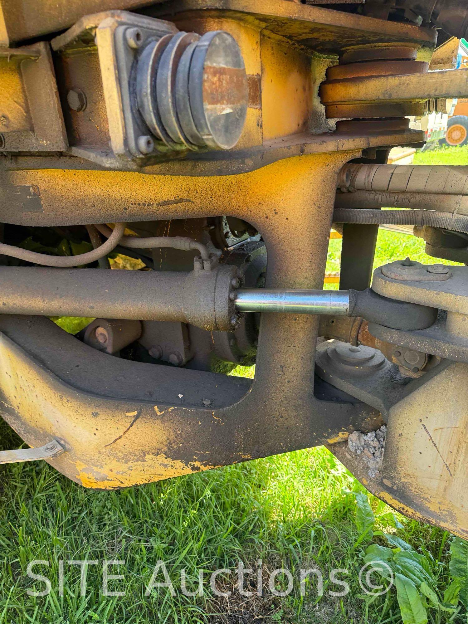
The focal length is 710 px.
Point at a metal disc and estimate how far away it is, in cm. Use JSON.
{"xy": [218, 89], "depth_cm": 120.5}
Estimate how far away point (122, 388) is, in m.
1.76
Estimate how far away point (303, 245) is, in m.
1.56
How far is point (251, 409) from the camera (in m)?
1.67
